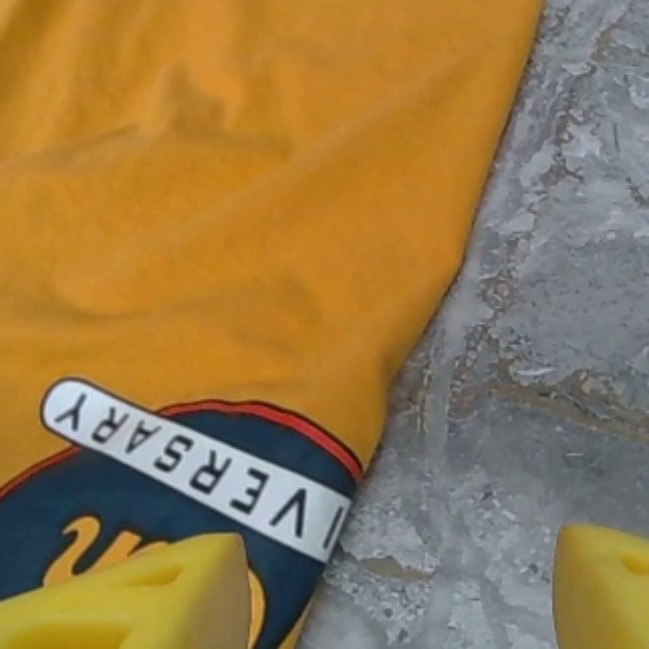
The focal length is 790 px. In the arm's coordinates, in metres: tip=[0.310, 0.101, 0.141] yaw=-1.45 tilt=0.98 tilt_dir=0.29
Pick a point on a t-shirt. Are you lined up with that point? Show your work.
T-shirt: at (134, 97)
Where the gripper would land if lowered straight down: (528, 643)
Error right in the image ≈ -0.130 m
Error up in the image ≈ 0.195 m
Image right, in the arm's axes = (cos(yaw), sin(yaw)) = (cos(-1.45), sin(-1.45)) = (0.121, -0.993)
Image up, in the arm's axes = (-sin(yaw), cos(yaw)) = (0.993, 0.121)
Move = error right × image right + error up × image up = -0.130 × (0.121, -0.993) + 0.195 × (0.993, 0.121) = (0.178, 0.153) m
New position = tip + move = (0.310, 0.101) + (0.178, 0.153) = (0.488, 0.254) m
Distance to move = √(0.178² + 0.153²) = 0.235 m
Lined up (within 0.02 m)? 0.235 ≥ 0.02, so no
